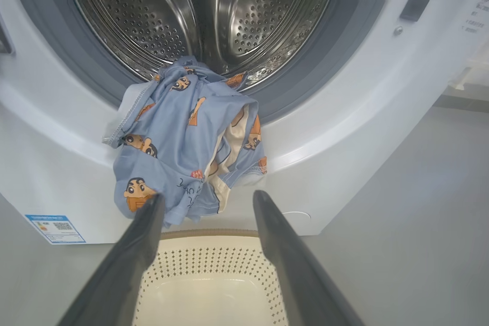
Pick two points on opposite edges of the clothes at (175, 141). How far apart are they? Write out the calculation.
Physical span ≈ 15.5 cm
Edges: (119, 153), (260, 125)
Span in pixels = √((260 - 119)² + (153 - 125)²) = 144 px
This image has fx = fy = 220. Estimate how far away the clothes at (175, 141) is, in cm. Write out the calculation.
Depth = focal length × physical span / span in pixels = 220 × 15.5 / 144 = 23.7 cm
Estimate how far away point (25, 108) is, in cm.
21.6
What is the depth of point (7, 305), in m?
0.345
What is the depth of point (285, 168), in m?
0.309
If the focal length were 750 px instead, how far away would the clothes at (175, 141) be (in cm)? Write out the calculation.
Depth = focal length × physical span / span in pixels = 750 × 15.5 / 144 = 80.7 cm
